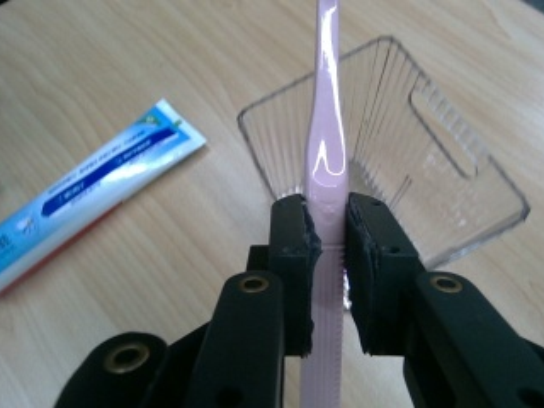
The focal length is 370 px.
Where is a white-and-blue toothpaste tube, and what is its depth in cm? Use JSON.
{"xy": [160, 140], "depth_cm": 28.6}
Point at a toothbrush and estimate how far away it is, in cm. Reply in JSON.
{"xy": [325, 157], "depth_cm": 9.5}
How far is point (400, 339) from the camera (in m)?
0.079
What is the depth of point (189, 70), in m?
0.331
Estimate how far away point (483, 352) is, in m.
0.054
